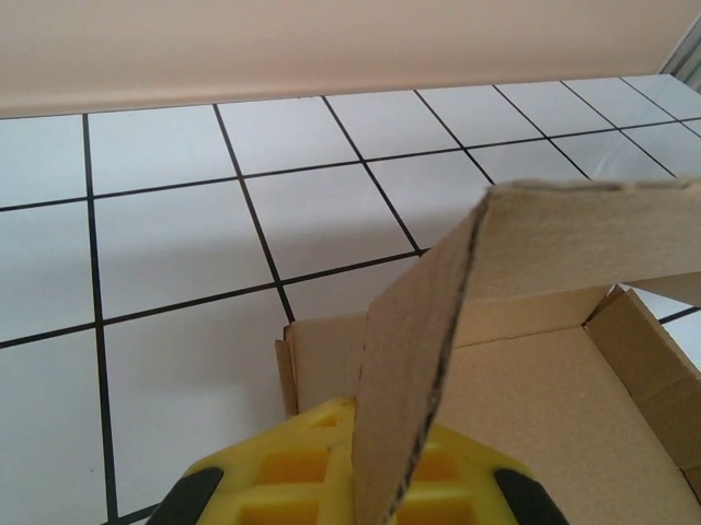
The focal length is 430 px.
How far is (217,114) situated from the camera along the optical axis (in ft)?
1.192

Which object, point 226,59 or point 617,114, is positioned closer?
point 226,59

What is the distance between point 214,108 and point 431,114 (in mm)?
200

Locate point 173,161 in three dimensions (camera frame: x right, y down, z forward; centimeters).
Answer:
(-13.0, -7.7, 32.0)

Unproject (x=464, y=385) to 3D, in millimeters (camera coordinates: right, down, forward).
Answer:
(65, 67, 240)

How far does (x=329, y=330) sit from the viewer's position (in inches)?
8.26

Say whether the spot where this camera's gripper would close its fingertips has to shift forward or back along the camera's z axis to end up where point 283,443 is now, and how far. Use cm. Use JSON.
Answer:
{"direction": "back", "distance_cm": 2.1}

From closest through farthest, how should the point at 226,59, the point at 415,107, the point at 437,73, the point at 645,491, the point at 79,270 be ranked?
1. the point at 645,491
2. the point at 79,270
3. the point at 226,59
4. the point at 415,107
5. the point at 437,73

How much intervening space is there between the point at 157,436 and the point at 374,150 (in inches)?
10.49

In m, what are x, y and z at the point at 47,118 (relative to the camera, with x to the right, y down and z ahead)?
(-0.229, -0.112, 0.327)

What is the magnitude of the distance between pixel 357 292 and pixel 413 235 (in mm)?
68

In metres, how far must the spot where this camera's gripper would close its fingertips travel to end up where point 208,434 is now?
0.139

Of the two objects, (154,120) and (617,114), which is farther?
(617,114)

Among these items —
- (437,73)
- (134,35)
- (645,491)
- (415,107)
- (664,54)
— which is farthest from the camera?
(664,54)

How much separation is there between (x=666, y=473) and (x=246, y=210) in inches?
11.28

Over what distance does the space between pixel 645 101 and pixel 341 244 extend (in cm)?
45.8

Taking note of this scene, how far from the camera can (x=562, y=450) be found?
22.5 cm

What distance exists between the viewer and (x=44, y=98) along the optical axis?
0.341 metres

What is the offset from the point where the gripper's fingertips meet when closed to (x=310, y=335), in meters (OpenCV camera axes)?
(-0.020, 0.000, 0.115)

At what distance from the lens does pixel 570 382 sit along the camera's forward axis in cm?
25.0

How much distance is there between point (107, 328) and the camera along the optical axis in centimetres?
23.0

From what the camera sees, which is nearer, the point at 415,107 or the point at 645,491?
the point at 645,491

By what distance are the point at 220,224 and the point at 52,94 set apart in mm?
195

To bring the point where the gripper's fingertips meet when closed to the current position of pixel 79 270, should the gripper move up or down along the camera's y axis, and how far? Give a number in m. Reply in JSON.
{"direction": "up", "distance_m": 0.031}

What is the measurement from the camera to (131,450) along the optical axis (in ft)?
0.642

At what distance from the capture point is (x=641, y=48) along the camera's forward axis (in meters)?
0.558

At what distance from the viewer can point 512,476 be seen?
0.063 meters
